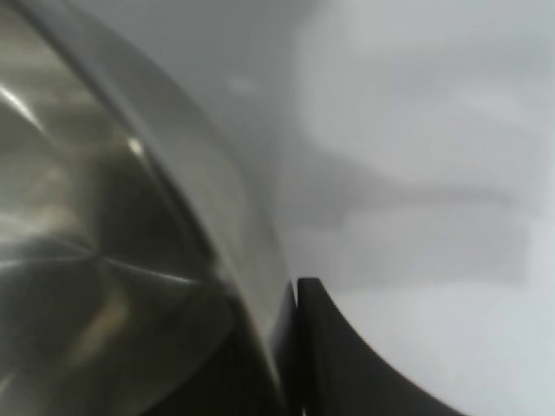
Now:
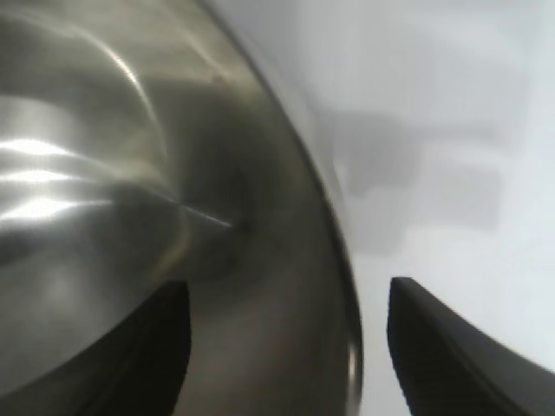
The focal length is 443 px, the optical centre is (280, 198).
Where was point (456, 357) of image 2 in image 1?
on the gripper
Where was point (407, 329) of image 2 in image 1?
on the gripper
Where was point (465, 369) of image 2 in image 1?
on the gripper
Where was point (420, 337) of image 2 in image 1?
on the gripper
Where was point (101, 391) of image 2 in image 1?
on the gripper
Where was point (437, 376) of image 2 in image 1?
on the gripper
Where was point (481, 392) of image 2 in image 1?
on the gripper
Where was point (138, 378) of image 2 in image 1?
on the gripper
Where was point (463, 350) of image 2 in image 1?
on the gripper
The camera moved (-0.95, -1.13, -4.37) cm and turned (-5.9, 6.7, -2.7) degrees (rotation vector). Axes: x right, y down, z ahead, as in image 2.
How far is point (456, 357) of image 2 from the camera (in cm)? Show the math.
Match in image 1: it moves with the camera, so can't triangulate
Depth ≈ 8.2 cm
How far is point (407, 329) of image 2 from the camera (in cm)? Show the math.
Match in image 1: it moves with the camera, so can't triangulate
Depth ≈ 10.9 cm
